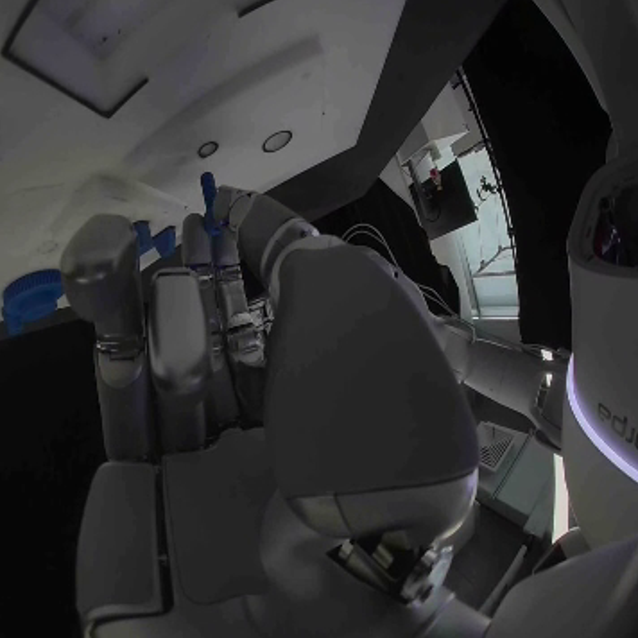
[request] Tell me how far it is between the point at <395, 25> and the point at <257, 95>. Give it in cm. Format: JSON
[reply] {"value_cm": 8.3}
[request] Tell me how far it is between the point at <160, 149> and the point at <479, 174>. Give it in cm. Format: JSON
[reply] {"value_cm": 377.5}
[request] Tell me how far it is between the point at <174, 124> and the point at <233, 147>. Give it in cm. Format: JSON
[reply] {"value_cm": 4.9}
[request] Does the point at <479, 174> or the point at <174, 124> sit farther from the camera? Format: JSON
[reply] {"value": "point at <479, 174>"}
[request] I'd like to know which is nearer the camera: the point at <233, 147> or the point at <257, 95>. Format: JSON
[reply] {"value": "point at <257, 95>"}
